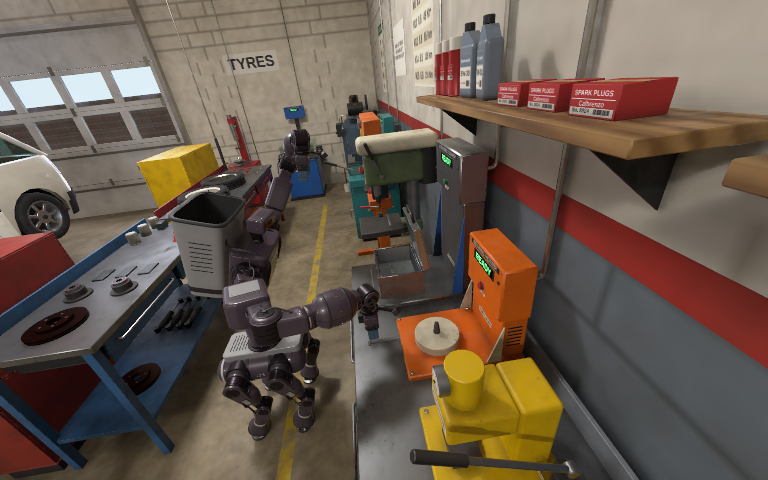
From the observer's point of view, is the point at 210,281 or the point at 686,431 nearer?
the point at 686,431

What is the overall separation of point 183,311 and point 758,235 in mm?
3127

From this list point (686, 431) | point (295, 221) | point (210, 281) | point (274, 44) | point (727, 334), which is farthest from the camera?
point (274, 44)

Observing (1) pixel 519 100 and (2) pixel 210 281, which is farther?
(2) pixel 210 281

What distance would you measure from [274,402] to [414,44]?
274.4cm

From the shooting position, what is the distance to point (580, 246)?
0.802 m

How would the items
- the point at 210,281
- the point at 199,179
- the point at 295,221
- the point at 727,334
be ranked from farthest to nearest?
the point at 295,221 → the point at 199,179 → the point at 210,281 → the point at 727,334

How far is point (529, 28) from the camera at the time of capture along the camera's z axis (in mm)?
883

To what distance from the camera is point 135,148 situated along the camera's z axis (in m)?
5.530

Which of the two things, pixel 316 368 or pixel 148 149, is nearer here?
pixel 316 368

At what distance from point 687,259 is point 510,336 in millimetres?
579

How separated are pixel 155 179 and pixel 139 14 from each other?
331.9 cm

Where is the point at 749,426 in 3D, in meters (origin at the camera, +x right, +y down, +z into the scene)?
(0.585, 0.298, 0.479)

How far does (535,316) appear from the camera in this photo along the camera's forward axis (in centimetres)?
108.5

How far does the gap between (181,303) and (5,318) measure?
1.143 meters

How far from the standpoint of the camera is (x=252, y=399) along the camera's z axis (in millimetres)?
1596

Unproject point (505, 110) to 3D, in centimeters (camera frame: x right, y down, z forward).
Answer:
(27.2, -29.0, 67.2)

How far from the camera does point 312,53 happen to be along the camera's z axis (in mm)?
5213

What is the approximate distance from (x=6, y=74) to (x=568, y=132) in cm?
810.8

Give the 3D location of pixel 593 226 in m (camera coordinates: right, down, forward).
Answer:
(0.521, -0.034, 0.746)

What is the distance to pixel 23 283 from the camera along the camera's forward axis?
168.5 cm

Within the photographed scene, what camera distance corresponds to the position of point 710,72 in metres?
0.463

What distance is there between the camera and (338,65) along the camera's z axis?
5340mm
